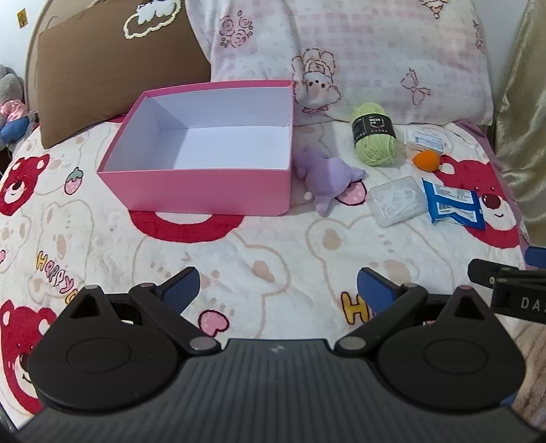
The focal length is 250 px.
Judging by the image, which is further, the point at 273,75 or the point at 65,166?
the point at 65,166

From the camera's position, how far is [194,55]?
17.91 inches

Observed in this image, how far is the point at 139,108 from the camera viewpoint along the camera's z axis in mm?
397

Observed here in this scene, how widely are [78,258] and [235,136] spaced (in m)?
0.376

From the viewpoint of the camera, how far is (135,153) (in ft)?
1.338

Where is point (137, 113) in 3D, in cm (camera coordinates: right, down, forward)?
(-25.4, -17.8, 39.6)

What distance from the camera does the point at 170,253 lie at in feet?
1.156

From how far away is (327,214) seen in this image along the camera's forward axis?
381 mm

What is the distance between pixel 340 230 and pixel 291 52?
327mm

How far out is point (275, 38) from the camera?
0.393 metres

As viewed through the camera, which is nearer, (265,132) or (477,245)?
(477,245)

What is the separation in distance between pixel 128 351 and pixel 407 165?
47.9 cm

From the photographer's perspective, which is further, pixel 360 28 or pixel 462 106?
pixel 462 106

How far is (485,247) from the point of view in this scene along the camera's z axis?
31.9cm

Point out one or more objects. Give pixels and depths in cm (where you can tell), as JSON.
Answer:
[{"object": "small white packet", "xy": [428, 140], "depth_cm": 42.5}, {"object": "blue packet", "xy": [454, 206], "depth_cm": 34.5}, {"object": "orange sponge", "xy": [426, 158], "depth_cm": 39.6}, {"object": "clear plastic case", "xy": [398, 201]}, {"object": "brown pillow", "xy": [113, 65], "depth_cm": 43.9}, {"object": "green yarn ball", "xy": [375, 136], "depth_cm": 37.8}]

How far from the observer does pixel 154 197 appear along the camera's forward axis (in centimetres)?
35.3

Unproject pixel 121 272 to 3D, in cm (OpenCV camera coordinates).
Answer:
(-23.8, 9.6, 33.3)

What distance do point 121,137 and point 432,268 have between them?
525mm
